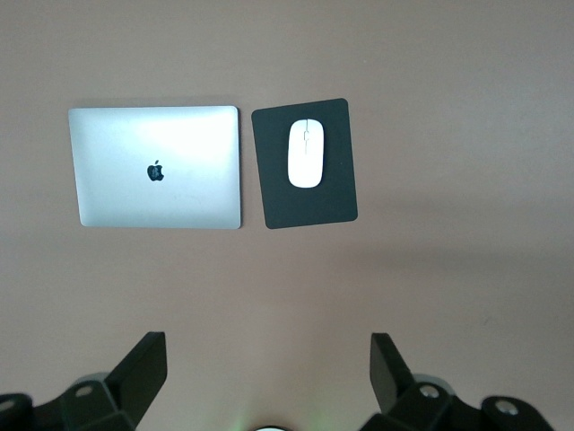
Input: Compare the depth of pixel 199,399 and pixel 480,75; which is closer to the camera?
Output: pixel 480,75
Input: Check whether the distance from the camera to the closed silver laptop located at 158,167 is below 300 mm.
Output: no
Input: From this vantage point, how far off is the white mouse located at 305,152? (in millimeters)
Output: 585 mm
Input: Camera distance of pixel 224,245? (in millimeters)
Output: 637 mm
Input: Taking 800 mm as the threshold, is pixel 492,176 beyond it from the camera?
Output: no
